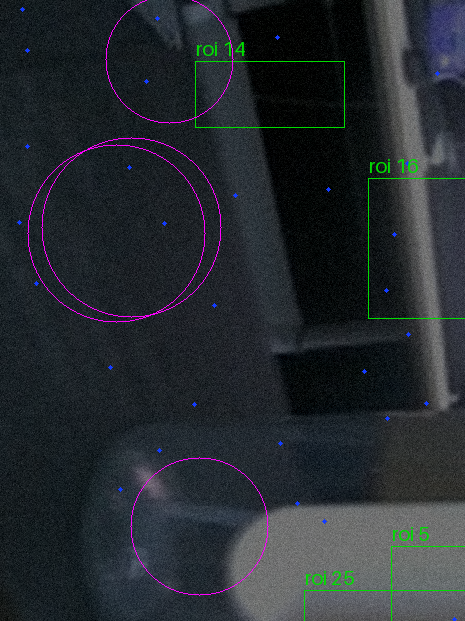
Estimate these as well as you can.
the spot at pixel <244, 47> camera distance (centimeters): 202
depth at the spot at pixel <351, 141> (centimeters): 199
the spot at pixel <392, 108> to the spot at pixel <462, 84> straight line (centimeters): 41
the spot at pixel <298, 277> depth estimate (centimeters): 218
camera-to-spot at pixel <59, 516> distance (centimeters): 21
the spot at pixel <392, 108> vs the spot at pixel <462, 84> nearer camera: spot at pixel <392, 108>
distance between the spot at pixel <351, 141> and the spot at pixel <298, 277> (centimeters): 36
